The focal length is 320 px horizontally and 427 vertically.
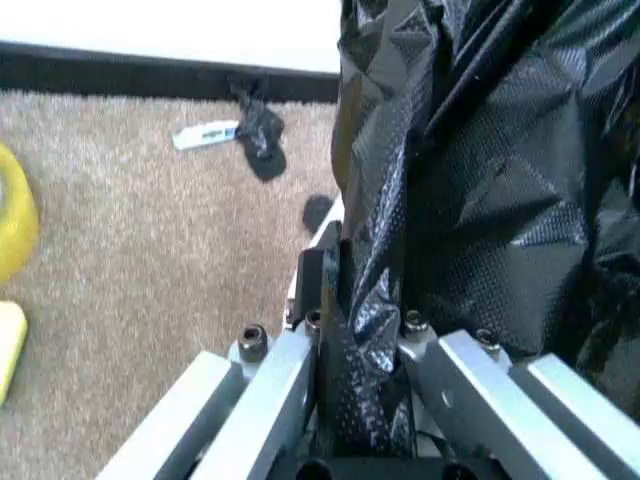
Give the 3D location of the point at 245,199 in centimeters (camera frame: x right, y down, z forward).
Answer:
(-9.9, -4.4, 44.2)

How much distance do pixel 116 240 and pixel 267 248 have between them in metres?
0.173

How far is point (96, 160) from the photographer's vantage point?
1.265 ft

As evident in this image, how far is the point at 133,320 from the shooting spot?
341 millimetres

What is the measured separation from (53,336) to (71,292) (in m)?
0.035

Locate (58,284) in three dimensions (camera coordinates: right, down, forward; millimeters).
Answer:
(-263, 32, 326)

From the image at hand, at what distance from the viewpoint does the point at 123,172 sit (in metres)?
0.395

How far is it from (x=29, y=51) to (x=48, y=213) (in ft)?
0.486

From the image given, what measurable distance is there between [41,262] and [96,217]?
2.37 inches

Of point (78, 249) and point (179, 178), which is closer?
point (78, 249)

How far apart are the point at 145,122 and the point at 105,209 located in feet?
0.353

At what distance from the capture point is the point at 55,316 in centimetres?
31.5

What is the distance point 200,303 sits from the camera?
37.3 cm

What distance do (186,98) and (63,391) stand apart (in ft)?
1.026

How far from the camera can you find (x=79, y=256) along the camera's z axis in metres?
0.343

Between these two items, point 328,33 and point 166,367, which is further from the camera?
point 328,33

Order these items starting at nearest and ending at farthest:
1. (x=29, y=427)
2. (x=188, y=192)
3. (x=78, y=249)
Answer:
1. (x=29, y=427)
2. (x=78, y=249)
3. (x=188, y=192)

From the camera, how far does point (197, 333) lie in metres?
0.359

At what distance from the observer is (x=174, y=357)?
34.2cm

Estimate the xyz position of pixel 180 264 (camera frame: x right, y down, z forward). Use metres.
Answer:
(-0.162, 0.019, 0.382)

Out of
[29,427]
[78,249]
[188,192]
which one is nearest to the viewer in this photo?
[29,427]

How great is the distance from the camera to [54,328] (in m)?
0.312

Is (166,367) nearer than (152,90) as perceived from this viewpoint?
Yes
